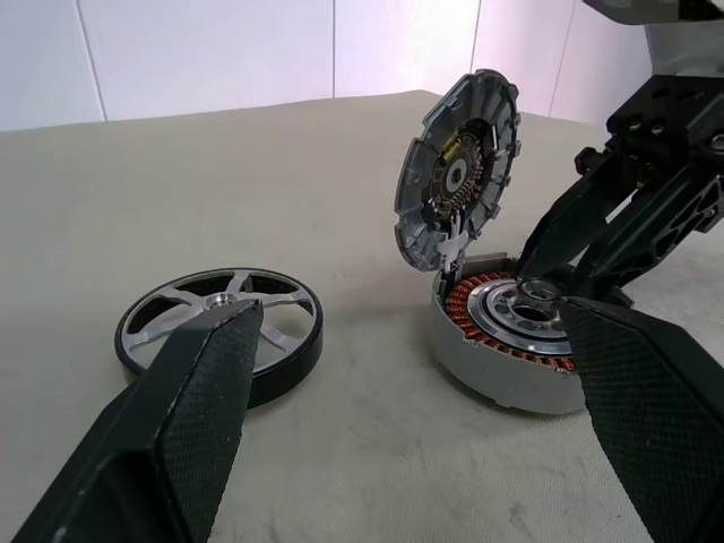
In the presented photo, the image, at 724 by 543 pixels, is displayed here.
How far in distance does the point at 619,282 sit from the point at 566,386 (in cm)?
4.9

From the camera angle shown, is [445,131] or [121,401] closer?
[121,401]

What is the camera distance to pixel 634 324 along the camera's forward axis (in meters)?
0.08

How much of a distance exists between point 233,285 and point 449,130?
0.13 metres

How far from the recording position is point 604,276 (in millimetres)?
178

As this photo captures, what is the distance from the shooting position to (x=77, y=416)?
18.2cm

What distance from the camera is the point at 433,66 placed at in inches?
35.56

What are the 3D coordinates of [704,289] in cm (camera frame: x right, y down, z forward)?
(21.0, 0.9, 27.8)

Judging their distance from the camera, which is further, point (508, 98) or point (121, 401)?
point (508, 98)

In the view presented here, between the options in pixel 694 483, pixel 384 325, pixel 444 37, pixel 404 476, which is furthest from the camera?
pixel 444 37

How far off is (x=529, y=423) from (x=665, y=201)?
10.3cm

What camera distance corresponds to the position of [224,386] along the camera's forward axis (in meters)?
0.08

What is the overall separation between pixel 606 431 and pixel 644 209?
120 millimetres

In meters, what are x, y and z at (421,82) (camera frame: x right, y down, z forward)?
(0.107, -0.392, 0.905)

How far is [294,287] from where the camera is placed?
0.746 ft

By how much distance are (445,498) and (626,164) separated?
0.515 ft

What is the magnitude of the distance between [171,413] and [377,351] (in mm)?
167

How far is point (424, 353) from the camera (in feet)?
0.73

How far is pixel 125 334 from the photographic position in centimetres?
19.1

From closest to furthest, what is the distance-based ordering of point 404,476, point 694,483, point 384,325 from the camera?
point 694,483 < point 404,476 < point 384,325

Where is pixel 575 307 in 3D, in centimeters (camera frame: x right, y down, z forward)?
(4.5, 0.7, 9.7)

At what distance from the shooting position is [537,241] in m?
0.20

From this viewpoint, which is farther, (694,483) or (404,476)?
(404,476)
